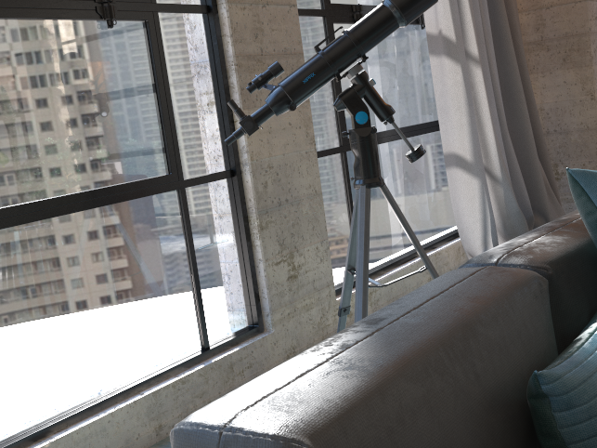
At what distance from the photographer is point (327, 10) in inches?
147

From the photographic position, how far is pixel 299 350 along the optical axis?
3.39 meters

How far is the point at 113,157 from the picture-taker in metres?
2.72

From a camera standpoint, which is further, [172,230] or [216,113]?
[216,113]

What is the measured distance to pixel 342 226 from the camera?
12.5 ft

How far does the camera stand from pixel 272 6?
130 inches

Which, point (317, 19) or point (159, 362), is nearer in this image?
point (159, 362)

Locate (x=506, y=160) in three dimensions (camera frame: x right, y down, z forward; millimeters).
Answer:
(1167, -357, 4582)

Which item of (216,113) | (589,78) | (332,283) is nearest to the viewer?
(216,113)

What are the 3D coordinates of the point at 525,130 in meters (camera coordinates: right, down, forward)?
(1.31, -0.54, 4.70)

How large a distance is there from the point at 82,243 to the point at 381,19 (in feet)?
3.88

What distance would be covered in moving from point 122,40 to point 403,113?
192 centimetres

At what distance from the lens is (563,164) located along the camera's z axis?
5.31m

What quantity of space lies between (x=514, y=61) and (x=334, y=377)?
4.00 metres

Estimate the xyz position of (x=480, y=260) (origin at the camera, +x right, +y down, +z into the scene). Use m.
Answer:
(0.36, 0.07, 1.62)

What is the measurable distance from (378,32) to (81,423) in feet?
5.00

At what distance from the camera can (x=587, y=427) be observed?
1163 millimetres

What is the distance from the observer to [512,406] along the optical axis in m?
1.22

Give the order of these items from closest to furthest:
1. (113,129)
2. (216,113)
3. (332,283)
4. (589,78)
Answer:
(113,129) → (216,113) → (332,283) → (589,78)

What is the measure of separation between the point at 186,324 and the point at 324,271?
794 mm

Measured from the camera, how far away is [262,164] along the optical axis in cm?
323

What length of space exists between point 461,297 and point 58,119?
164 centimetres

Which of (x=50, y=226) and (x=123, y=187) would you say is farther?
(x=123, y=187)
